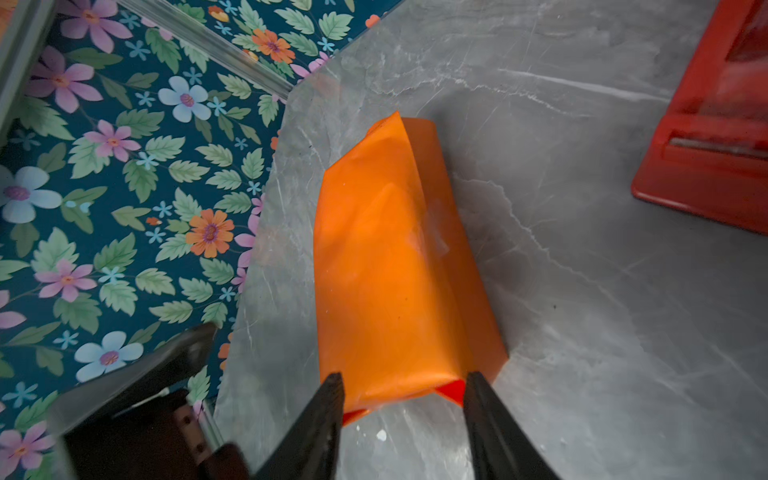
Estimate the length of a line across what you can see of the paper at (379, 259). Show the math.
True span ≈ 18.9 cm
Edges: (346, 154), (423, 395)
Span in the image = √((423 − 346)² + (395 − 154)²) = 253 px
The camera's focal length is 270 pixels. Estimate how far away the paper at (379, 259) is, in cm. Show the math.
Distance from the camera = focal length × true span ÷ span in the image = 270 × 18.9 ÷ 253 = 20.2 cm
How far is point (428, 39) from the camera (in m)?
0.34
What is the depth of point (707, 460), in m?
0.13
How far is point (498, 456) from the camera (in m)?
0.07
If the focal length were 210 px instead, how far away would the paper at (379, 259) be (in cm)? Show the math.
Distance from the camera = focal length × true span ÷ span in the image = 210 × 18.9 ÷ 253 = 15.7 cm
